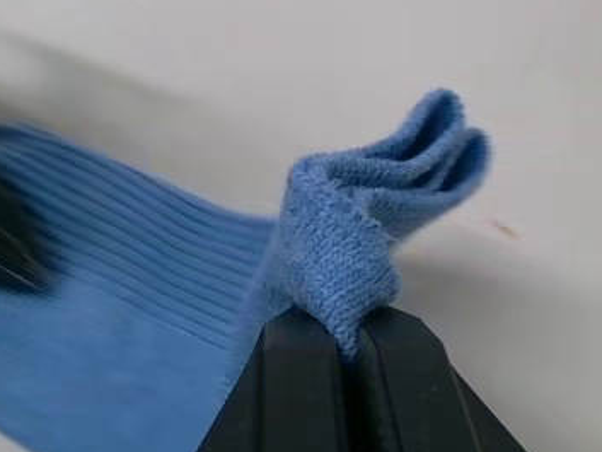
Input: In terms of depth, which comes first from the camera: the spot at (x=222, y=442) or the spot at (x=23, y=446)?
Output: The spot at (x=222, y=442)
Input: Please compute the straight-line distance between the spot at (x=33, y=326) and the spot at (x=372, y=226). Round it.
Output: ~13cm
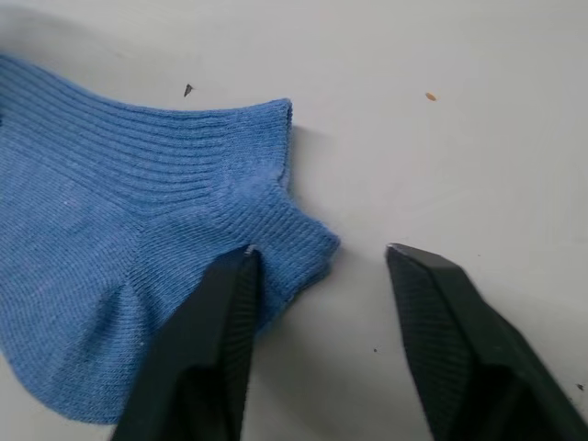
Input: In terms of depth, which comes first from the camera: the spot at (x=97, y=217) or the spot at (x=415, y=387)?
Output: The spot at (x=415, y=387)
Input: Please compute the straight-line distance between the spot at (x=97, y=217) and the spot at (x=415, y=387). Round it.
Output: ~10cm
